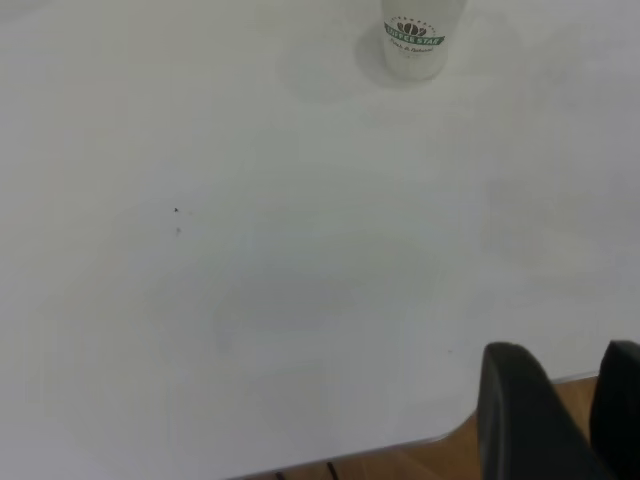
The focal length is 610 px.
Between pixel (304,311) and pixel (417,112), the one more in the foreground is pixel (304,311).
Between pixel (7,452) and pixel (74,223), the one more in the foreground is pixel (7,452).
Between pixel (136,408) and pixel (335,16), the one more in the foreground is pixel (136,408).
Pixel (417,112) lies at a distance from pixel (304,311) of about 22.6 cm.
From pixel (136,408) to pixel (335,16) it is 43.0 cm.
The Euclidean distance from pixel (74,223) to pixel (557,277) measures 41.3 cm.
The camera is separated from pixel (557,277) by 50.4 cm.
